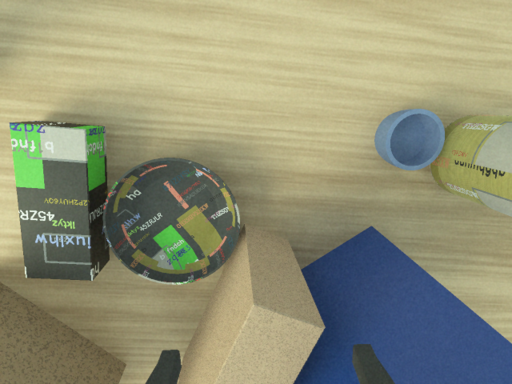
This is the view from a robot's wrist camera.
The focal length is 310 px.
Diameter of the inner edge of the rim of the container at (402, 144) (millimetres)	43 millimetres
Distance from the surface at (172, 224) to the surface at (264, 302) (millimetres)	138 millimetres
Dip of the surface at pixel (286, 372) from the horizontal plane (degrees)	0 degrees
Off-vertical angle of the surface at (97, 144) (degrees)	0 degrees
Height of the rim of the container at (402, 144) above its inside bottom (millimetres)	19 millimetres
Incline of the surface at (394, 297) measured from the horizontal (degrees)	90 degrees
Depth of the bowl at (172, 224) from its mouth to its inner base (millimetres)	26 millimetres
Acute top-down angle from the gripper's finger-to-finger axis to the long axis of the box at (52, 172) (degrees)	82 degrees
